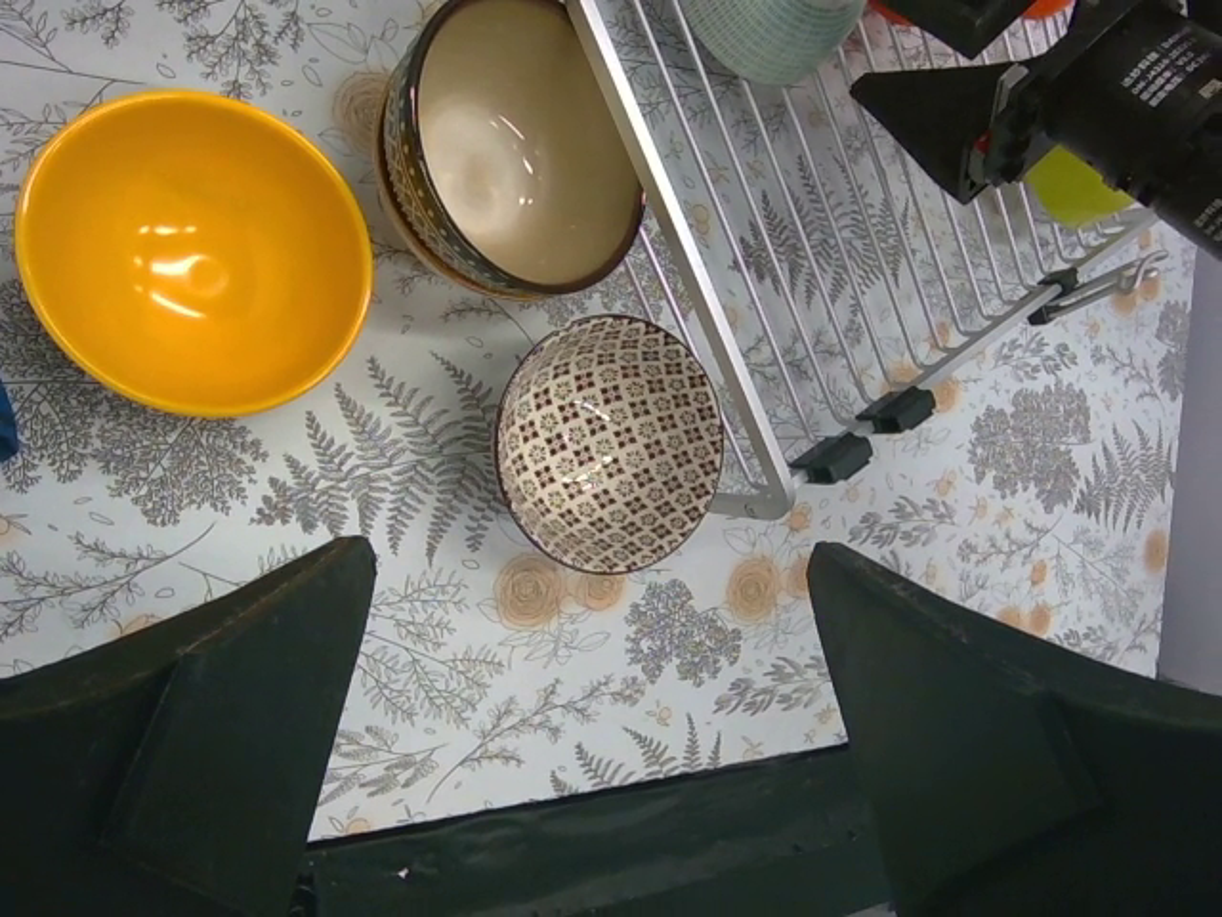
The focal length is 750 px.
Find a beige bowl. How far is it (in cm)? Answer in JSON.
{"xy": [608, 425], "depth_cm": 38.8}
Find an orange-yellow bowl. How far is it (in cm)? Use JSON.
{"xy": [197, 258], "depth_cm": 28.7}
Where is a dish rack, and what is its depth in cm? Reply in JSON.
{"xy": [829, 285], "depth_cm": 46.8}
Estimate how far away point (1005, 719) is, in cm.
7.9
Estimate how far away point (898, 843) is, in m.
0.106
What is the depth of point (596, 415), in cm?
38.5
